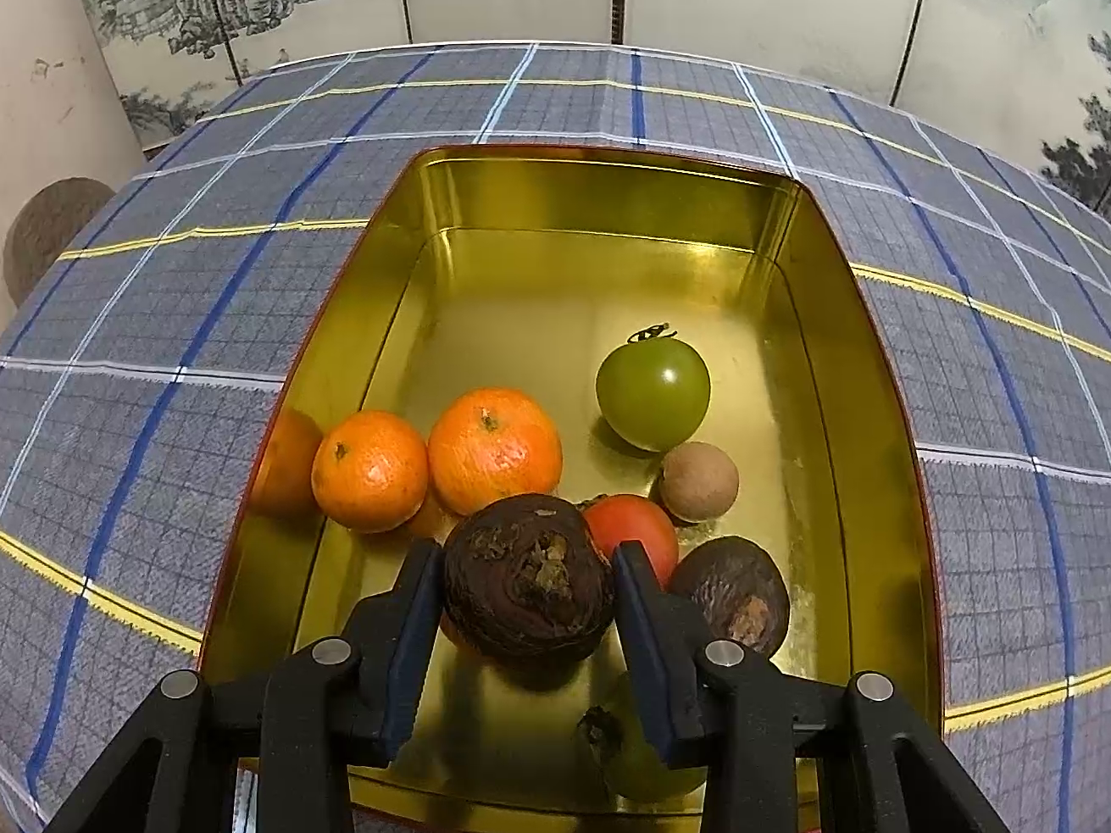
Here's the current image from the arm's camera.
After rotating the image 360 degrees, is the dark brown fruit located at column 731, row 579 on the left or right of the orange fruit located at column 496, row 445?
right
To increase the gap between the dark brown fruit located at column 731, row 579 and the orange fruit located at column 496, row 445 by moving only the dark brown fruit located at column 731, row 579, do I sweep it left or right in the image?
right
